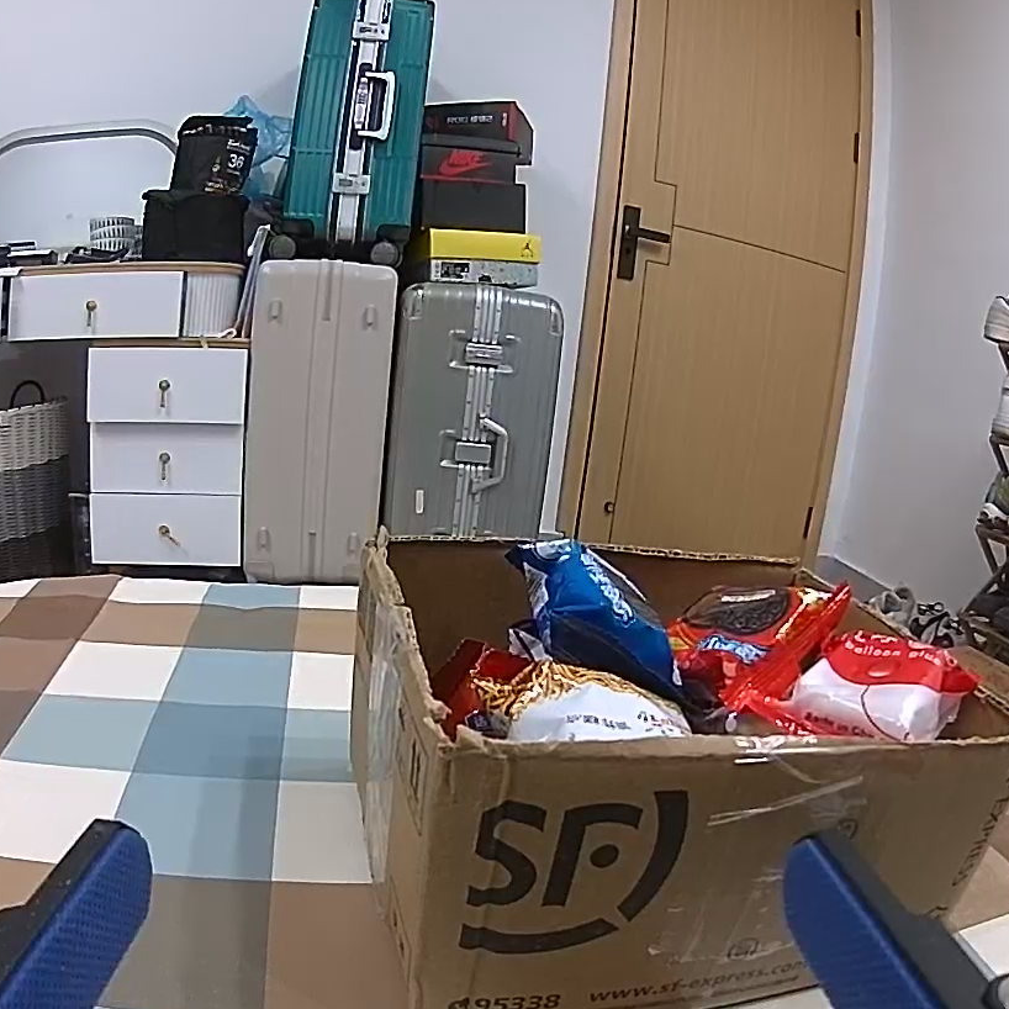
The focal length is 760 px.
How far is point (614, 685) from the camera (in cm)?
22.1
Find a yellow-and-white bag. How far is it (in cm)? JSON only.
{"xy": [591, 707], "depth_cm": 20.7}
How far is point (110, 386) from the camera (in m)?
1.43
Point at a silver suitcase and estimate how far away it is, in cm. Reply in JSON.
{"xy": [480, 411], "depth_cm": 157.3}
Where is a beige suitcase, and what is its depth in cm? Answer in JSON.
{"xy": [320, 417], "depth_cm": 154.5}
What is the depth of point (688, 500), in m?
2.33
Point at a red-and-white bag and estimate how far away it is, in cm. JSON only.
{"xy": [881, 688], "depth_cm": 21.1}
